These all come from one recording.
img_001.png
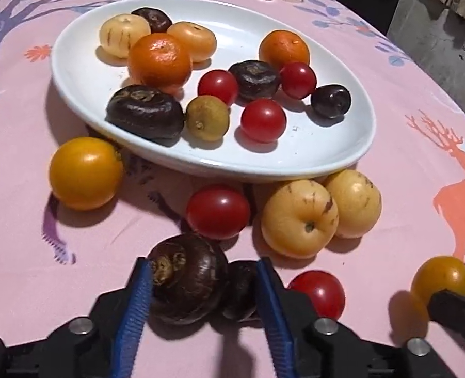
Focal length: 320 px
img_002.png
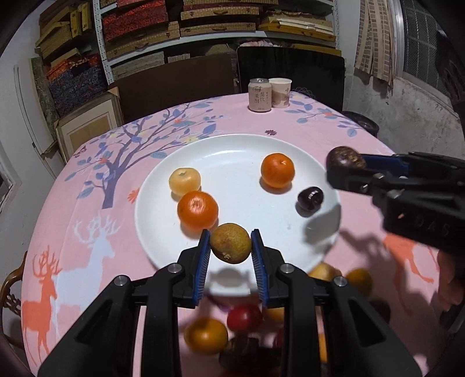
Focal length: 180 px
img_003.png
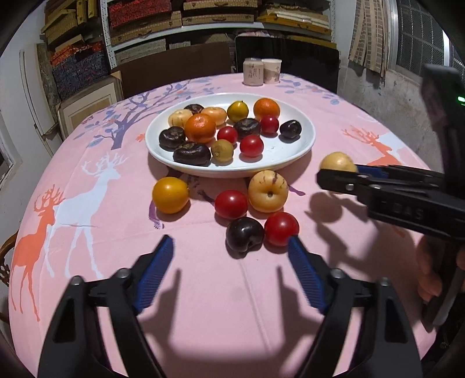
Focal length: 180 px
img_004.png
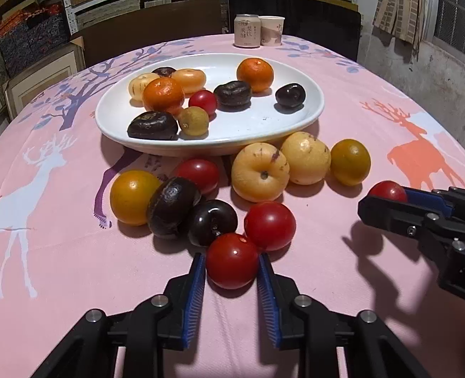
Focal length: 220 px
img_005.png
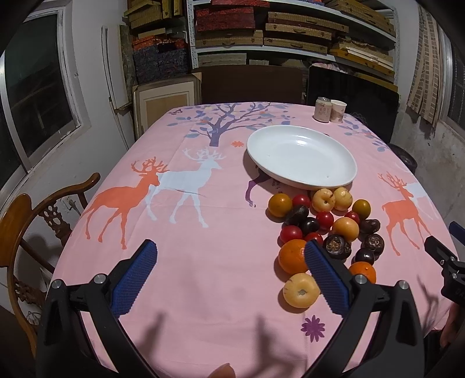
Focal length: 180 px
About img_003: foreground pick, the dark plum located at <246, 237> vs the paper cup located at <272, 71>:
The dark plum
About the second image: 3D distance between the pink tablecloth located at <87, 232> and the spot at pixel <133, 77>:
1174 mm
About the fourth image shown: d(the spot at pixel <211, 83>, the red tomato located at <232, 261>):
259 mm
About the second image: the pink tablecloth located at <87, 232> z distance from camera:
213 mm
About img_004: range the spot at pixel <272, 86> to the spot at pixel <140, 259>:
260 mm
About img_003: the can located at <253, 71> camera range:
450 mm
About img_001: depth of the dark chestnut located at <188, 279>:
113 mm
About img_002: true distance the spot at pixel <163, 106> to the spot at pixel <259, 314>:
1286 mm
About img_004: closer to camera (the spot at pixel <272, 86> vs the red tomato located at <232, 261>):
The red tomato located at <232, 261>
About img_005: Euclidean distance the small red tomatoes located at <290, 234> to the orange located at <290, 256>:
42 mm
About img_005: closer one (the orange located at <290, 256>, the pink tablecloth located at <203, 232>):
The orange
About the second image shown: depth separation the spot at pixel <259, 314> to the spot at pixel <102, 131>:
863 mm
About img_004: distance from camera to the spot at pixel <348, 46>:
1210 mm
